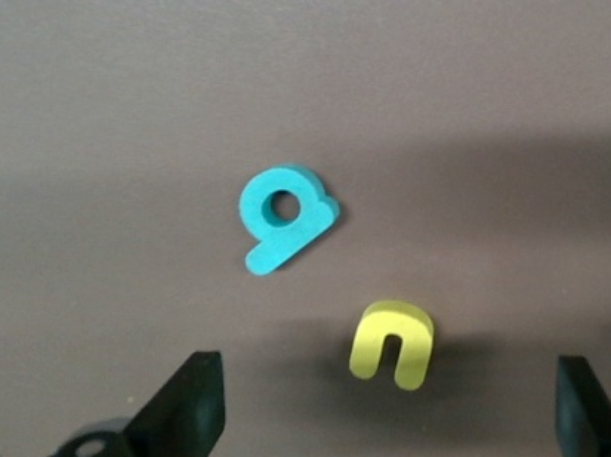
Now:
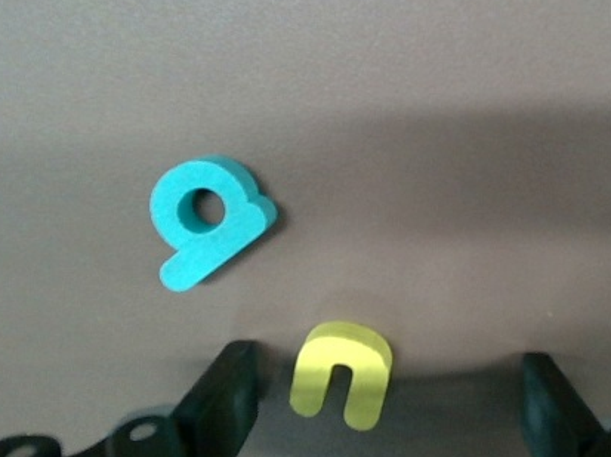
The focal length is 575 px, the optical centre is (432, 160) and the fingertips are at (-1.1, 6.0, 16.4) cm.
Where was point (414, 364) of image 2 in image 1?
[454, 334]
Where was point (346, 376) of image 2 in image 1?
[397, 344]
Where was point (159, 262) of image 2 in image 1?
[244, 251]
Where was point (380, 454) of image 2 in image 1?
[425, 411]
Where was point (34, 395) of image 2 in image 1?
[135, 367]
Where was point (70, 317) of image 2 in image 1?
[167, 299]
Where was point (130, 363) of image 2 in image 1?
[217, 337]
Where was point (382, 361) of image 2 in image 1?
[426, 332]
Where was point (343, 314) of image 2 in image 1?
[395, 292]
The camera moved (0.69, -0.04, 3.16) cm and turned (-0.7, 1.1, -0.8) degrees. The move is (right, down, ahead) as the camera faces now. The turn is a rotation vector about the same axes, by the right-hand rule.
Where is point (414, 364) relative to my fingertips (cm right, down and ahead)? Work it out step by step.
Match in image 1: (454, 334)
Lens distortion: small
With the camera's turn undone = (454, 334) rotated by (0.7, -1.1, 0.8) degrees = (441, 326)
Disparity in y = 326 - 364 = -38 px
Pixels from centre = 326 - 160 = 166 px
Depth = (focal length * move down - pixels from centre * move ahead) / disparity = (575 * (-0.04) - 166 * 3.16) / (-38) = (-23 - 524.56) / (-38) = -547.56 / (-38) = 14.4 cm
Right of the camera = (x - centre x) * depth / focal length = (414 - 432) * 14.4 / 575 = -0.5 cm
Down from the camera = (y - centre y) * depth / focal length = (364 - 160) * 14.4 / 575 = 5.1 cm
From the fingertips = (right, down, depth) - fingertips = (-0.5, 5.1, 14.4) - (-1.1, 6.0, 16.4) = (0.6, -0.9, -2.0) cm
Between the fingers? maybe
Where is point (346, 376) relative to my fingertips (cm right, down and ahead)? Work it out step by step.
Match in image 1: (397, 344)
Lens distortion: small
With the camera's turn undone = (397, 344) rotated by (0.7, -1.1, 0.8) degrees = (384, 336)
Disparity in y = 336 - 376 = -40 px
Pixels from centre = 336 - 160 = 176 px
Depth = (focal length * move down - pixels from centre * move ahead) / disparity = (575 * (-0.04) - 176 * 3.16) / (-40) = (-23 - 556.16) / (-40) = -579.16 / (-40) = 14.5 cm
Right of the camera = (x - centre x) * depth / focal length = (346 - 432) * 14.5 / 575 = -2.2 cm
Down from the camera = (y - centre y) * depth / focal length = (376 - 160) * 14.5 / 575 = 5.4 cm
From the fingertips = (right, down, depth) - fingertips = (-2.2, 5.4, 14.5) - (-1.1, 6.0, 16.4) = (-1.1, -0.6, -1.9) cm
Between the fingers? yes
